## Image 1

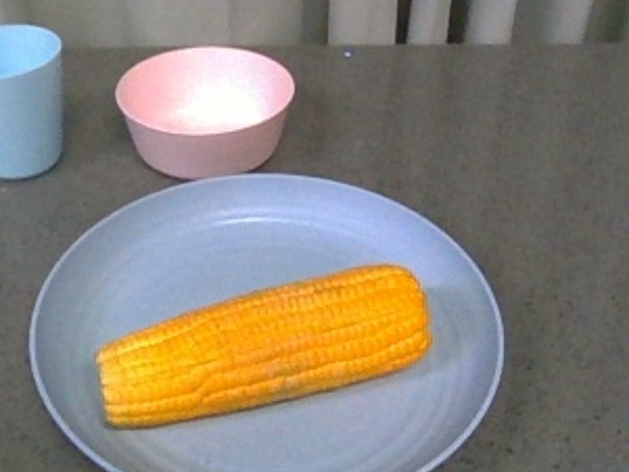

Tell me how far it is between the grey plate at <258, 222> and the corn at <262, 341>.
136 millimetres

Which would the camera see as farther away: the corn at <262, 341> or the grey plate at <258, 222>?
the grey plate

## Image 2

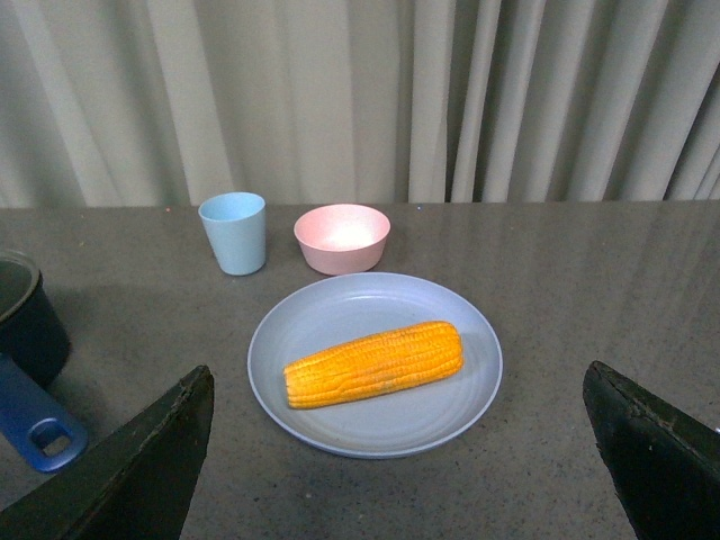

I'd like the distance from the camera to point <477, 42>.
587 millimetres

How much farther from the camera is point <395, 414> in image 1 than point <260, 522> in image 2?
86 millimetres

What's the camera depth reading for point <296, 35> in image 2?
579 millimetres

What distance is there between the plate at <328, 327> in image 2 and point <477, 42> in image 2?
426 millimetres

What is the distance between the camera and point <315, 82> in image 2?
612 millimetres

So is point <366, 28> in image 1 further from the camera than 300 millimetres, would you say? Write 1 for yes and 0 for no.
1

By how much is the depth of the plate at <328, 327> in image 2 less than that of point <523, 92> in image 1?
201 millimetres

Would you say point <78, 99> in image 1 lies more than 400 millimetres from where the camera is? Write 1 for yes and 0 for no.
1

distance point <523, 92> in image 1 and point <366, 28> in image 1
143 millimetres

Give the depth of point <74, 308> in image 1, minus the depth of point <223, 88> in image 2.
-208 millimetres

